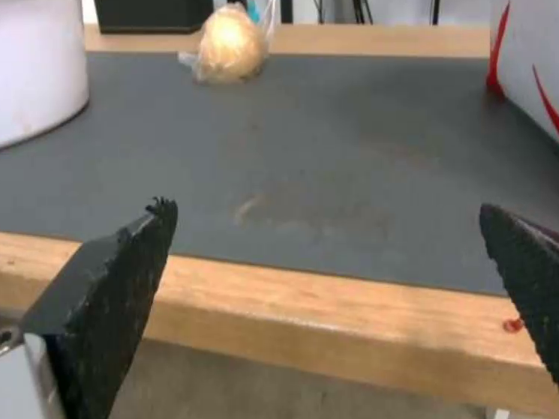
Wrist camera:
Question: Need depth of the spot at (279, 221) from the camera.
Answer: That's 0.22 meters.

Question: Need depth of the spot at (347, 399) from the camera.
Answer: That's 1.04 meters.

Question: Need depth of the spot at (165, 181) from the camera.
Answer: That's 0.27 meters.

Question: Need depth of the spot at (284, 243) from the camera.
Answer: That's 0.21 meters.

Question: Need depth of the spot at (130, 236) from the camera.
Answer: That's 0.10 meters.

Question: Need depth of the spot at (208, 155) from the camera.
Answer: That's 0.30 meters.

